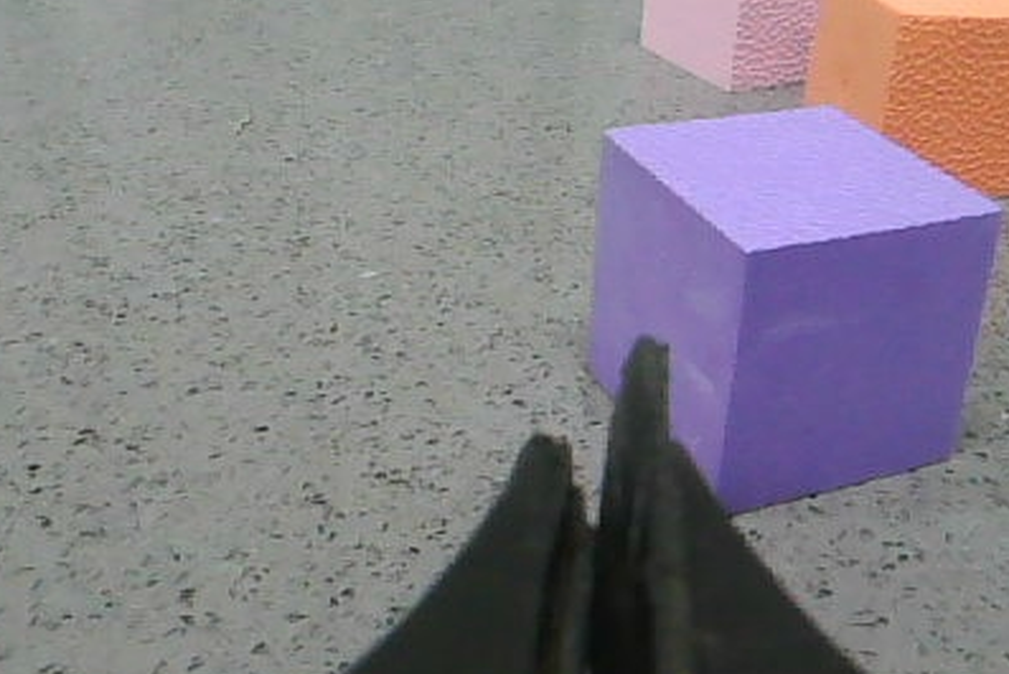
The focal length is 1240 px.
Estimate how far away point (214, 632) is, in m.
0.206
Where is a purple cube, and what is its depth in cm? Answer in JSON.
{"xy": [809, 265], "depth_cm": 22.4}
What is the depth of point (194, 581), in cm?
21.5
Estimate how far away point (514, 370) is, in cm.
28.4
